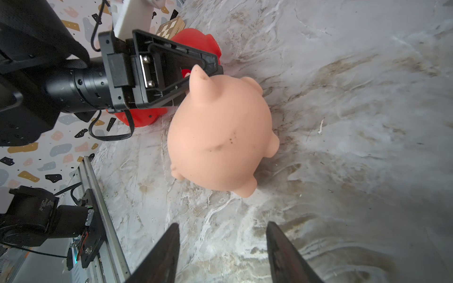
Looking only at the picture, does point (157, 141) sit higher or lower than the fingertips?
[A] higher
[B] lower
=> [A] higher
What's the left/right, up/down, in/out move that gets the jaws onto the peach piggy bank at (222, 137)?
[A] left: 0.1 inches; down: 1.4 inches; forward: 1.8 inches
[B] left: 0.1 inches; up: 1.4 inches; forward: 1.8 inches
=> [B] left: 0.1 inches; up: 1.4 inches; forward: 1.8 inches
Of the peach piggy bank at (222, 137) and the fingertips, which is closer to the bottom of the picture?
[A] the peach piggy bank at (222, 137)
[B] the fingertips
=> [B] the fingertips
